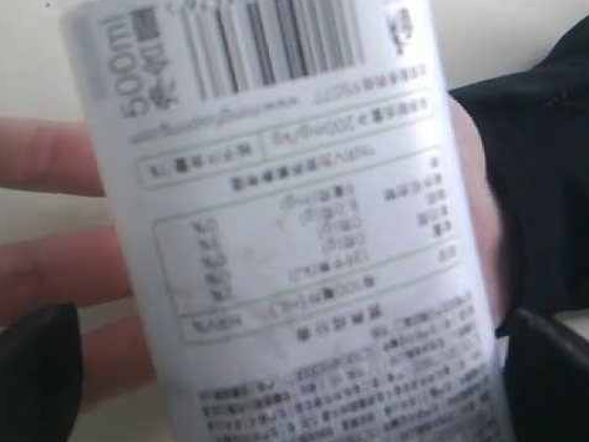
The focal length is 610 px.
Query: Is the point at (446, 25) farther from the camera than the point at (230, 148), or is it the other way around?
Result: the point at (446, 25)
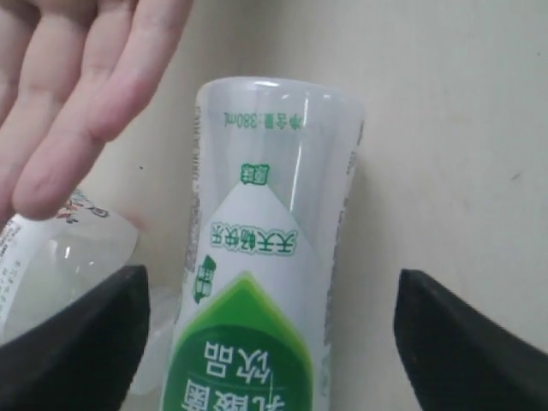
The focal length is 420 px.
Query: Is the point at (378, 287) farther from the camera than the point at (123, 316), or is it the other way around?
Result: the point at (378, 287)
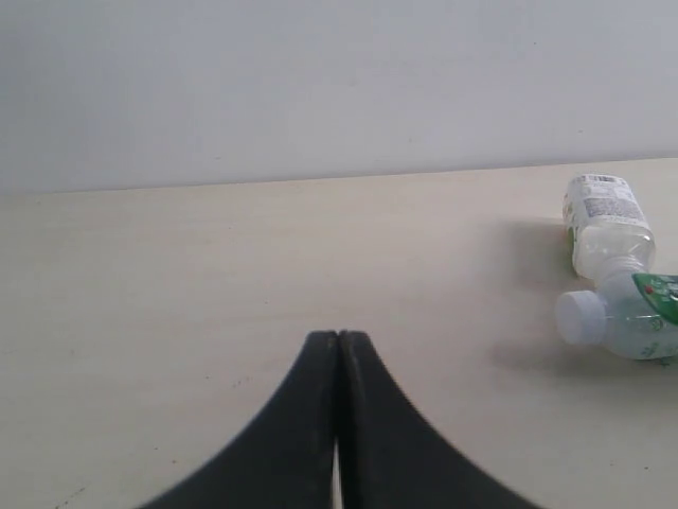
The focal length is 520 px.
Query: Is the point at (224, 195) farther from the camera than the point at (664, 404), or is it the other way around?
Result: the point at (224, 195)
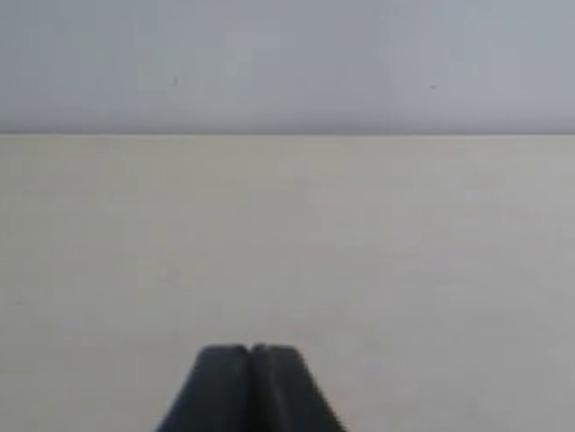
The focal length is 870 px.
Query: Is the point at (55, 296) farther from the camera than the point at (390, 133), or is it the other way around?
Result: the point at (390, 133)
